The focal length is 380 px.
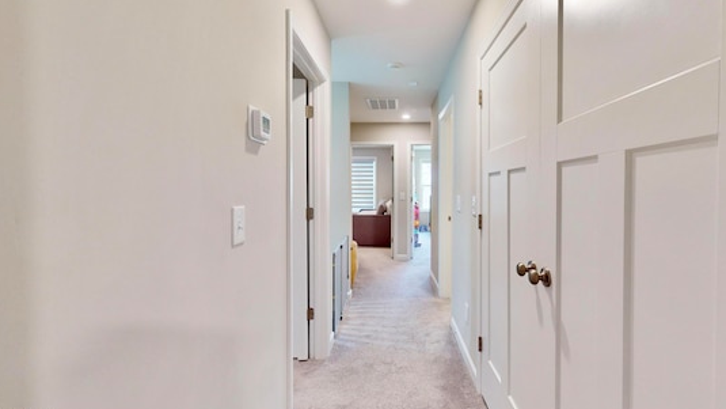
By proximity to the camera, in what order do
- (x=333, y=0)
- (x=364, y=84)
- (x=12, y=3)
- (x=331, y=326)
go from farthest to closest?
(x=364, y=84), (x=331, y=326), (x=333, y=0), (x=12, y=3)

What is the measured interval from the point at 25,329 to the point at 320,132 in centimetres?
223

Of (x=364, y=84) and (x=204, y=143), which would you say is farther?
(x=364, y=84)

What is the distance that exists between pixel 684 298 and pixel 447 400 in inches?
70.1

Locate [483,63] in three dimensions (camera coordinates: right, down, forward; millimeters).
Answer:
(671, -781, 2068)

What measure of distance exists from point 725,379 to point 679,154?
375 millimetres

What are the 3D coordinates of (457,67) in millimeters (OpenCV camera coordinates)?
(738, -1059, 2899)

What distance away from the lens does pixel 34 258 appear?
1.82 feet

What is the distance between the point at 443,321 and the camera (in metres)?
3.46

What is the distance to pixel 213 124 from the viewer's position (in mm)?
1076

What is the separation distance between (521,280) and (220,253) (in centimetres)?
113

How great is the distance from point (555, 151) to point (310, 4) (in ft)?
5.45

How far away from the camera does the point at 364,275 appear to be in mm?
5372

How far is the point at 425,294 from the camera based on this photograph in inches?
172

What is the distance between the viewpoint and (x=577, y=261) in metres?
1.05

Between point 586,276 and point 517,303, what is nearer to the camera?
point 586,276

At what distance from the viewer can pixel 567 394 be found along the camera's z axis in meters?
1.11

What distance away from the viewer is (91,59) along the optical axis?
2.10 feet

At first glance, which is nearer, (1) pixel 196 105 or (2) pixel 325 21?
(1) pixel 196 105

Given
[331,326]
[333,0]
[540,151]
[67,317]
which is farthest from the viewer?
[331,326]

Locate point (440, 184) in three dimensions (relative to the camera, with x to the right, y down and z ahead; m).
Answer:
(0.88, -0.23, 4.25)

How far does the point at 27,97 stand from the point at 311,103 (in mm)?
2132

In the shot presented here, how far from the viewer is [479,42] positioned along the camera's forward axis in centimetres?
218
